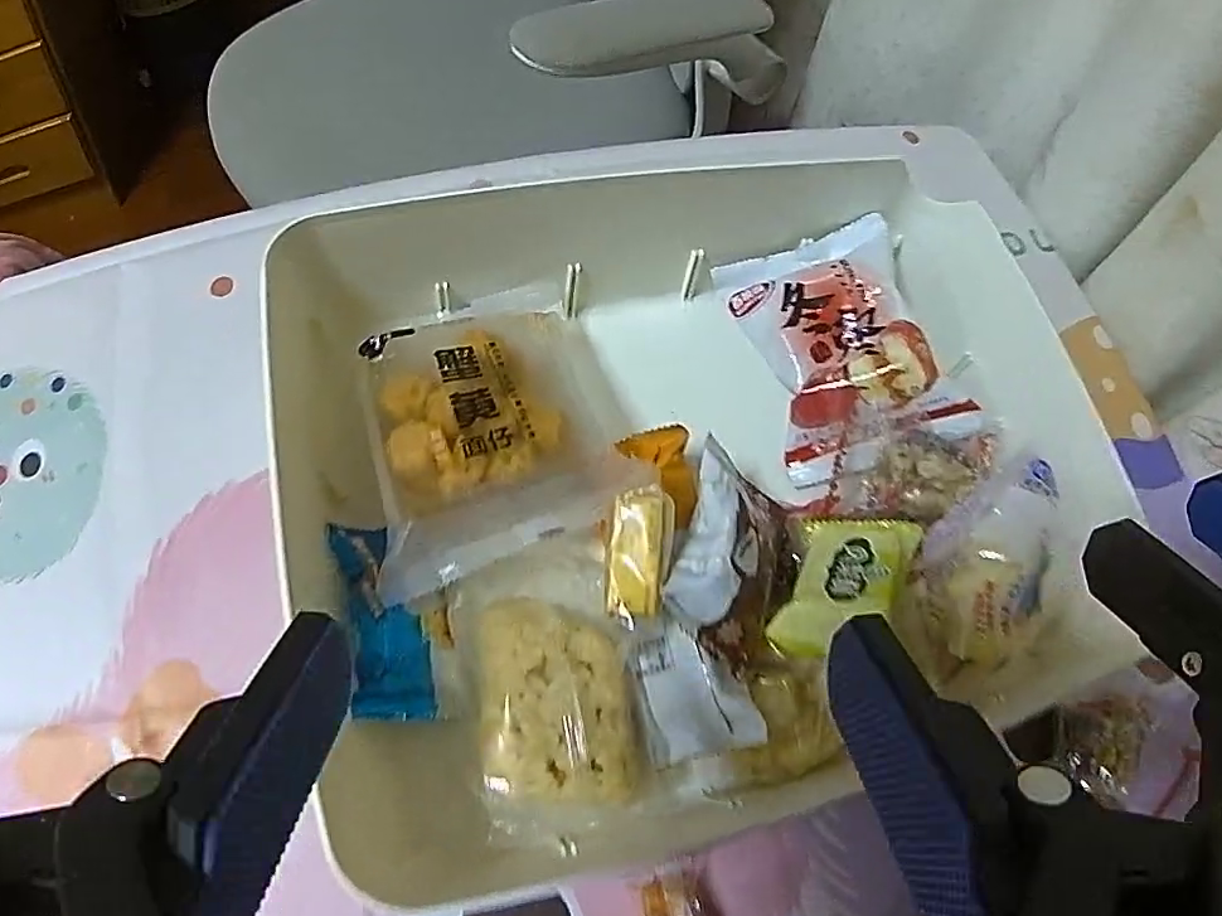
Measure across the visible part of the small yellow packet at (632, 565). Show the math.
Physical span ≈ 4.4 cm
Endpoints: (625, 620), (644, 489)
Span in pixels = √((644 − 625)² + (620 − 489)²) = 132 px
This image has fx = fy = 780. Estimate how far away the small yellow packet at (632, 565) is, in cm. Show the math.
Distance = focal length × physical span ÷ span in pixels = 780 × 4.4 ÷ 132 = 26.0 cm
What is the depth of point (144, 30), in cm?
117.3
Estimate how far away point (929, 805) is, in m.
0.077
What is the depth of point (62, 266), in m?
0.361
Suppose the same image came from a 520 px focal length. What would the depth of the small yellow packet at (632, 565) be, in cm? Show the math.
Distance = focal length × physical span ÷ span in pixels = 520 × 4.4 ÷ 132 = 17.3 cm
